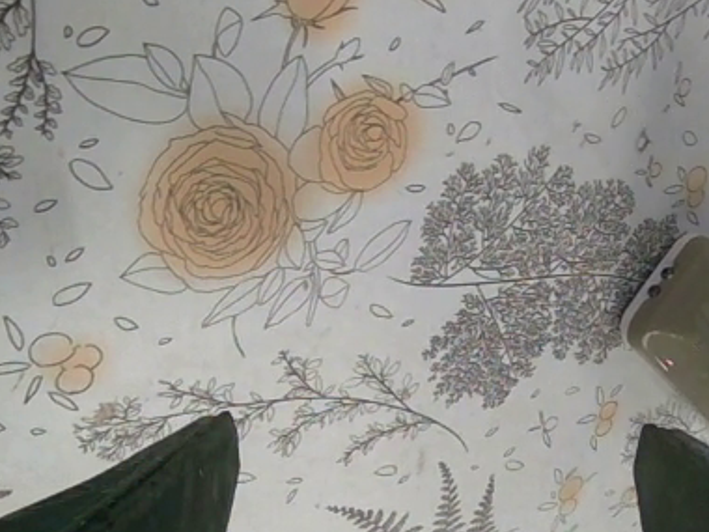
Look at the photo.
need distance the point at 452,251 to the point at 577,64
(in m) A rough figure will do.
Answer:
Around 0.07 m.
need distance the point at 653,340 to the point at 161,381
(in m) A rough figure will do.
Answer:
Around 0.17 m.
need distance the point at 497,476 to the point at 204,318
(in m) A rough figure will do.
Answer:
Around 0.14 m.
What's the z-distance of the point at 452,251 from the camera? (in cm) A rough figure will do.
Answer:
Approximately 24 cm.
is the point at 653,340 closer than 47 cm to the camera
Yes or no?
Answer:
Yes.
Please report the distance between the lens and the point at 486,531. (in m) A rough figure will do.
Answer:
0.30 m, roughly.
